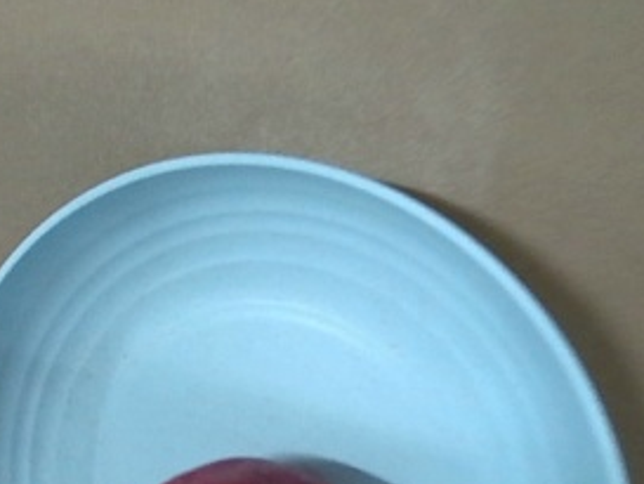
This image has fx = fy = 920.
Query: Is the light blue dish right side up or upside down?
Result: Right side up
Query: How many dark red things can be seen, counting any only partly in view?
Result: One
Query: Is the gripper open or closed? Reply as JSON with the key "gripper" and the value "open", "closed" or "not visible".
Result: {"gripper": "not visible"}
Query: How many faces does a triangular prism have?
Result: Five faces
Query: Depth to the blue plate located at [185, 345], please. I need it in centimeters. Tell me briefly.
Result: Close to 25.7 cm.
